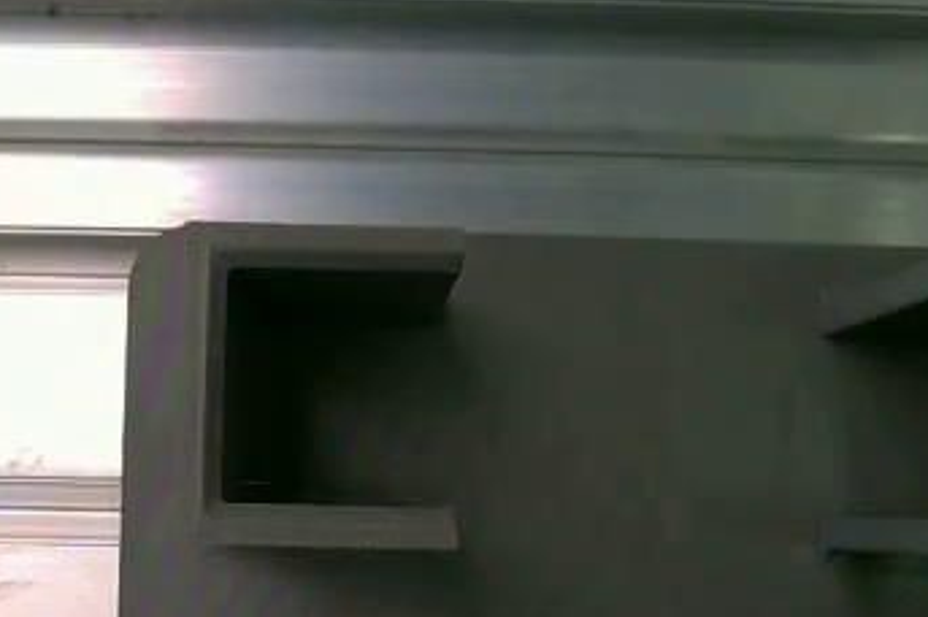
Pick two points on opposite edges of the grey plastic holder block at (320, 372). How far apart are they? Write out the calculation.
True size: about 3.8 cm
Endpoints: (319, 547), (322, 227)
Apparent size = sqrt((322 - 319)^2 + (547 - 227)^2) = 320 px
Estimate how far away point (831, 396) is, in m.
0.166
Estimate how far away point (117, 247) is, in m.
0.172
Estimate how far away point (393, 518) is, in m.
0.126
